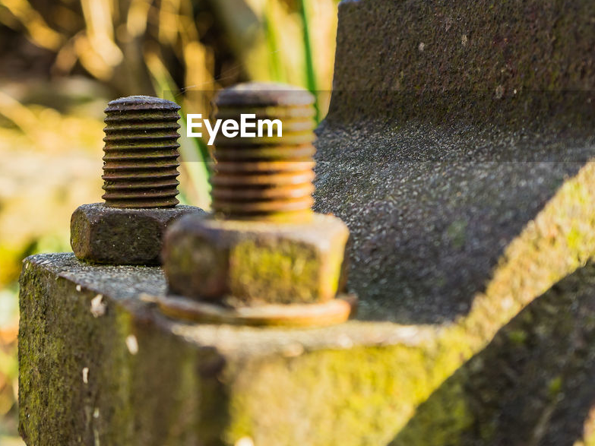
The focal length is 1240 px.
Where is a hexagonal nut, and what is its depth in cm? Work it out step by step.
Position in the image: (254, 260)
Opposite edges: (163, 260), (343, 260)
Apparent span = 343 - 163 = 180 px
True span: about 3.9 cm
Distance from the camera = focal length * true span / apparent span = 1240 * 3.9 / 180 = 26.9 cm
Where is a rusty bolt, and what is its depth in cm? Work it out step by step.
Position in the image: (260, 225)
Opposite edges: (250, 322), (273, 85)
Apparent span = sqrt((273 - 250)^2 + (322 - 85)^2) = 238 px
True span: about 5.2 cm
Distance from the camera = focal length * true span / apparent span = 1240 * 5.2 / 238 = 27.1 cm
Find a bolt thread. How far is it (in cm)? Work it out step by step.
Position in the image: (267, 155)
Opposite edges: (260, 218), (270, 83)
Apparent span = sqrt((270 - 260)^2 + (218 - 83)^2) = 135 px
True span: about 3.1 cm
Distance from the camera = focal length * true span / apparent span = 1240 * 3.1 / 135 = 28.5 cm
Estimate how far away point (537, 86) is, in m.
0.32
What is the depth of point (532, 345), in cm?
27.4
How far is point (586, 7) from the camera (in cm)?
30.0
